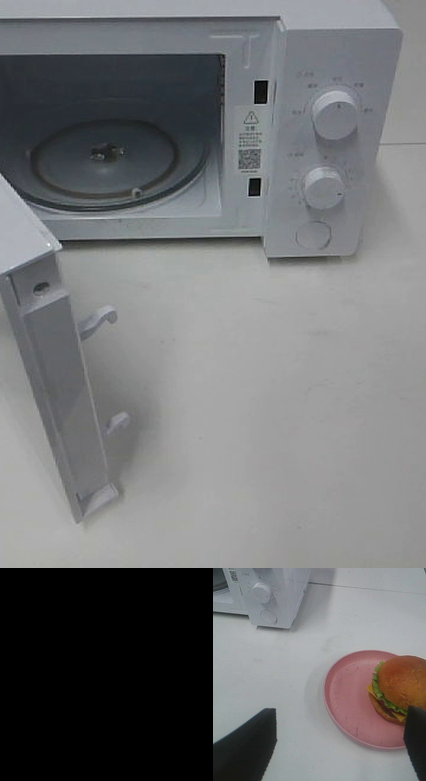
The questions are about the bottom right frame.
Operator: In order to align with the round pink plate seen at (x=350, y=696), should the arm translate left or right? Reply in plain English.
Robot: To bring the tool in line with the round pink plate seen at (x=350, y=696), nudge it right.
